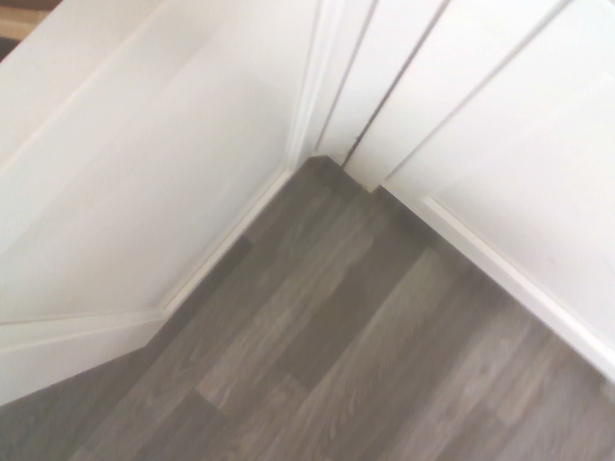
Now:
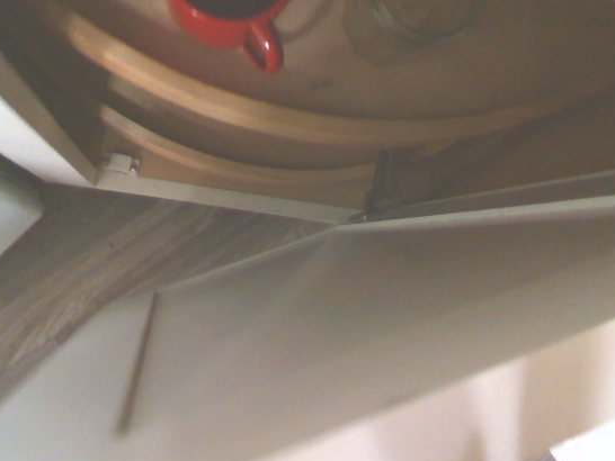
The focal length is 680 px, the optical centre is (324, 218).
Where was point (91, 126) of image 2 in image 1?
hidden
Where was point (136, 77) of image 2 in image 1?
out of view
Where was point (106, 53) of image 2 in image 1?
out of view
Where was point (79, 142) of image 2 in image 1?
hidden
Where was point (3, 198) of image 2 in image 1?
out of view
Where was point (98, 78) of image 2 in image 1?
hidden
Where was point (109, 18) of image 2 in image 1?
out of view
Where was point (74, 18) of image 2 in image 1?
out of view
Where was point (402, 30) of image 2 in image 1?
out of view
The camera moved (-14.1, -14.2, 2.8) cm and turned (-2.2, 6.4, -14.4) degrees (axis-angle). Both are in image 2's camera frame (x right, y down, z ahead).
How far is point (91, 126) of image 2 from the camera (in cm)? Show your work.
In image 1: hidden, so can't triangulate
Depth by eye ≈ 77.0 cm
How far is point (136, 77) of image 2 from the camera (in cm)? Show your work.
In image 1: out of view, so can't triangulate
Depth by eye ≈ 45.6 cm
